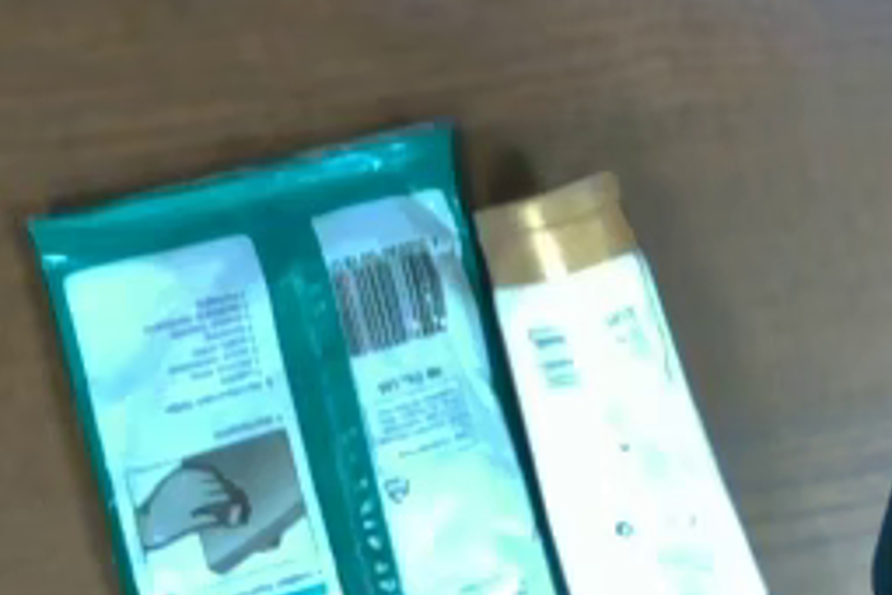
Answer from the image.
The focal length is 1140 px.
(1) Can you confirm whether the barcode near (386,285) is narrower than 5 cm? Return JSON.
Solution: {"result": true}
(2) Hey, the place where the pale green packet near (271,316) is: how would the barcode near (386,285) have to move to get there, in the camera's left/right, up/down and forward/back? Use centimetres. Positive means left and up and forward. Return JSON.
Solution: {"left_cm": 3.7, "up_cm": -0.9, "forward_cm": -1.1}
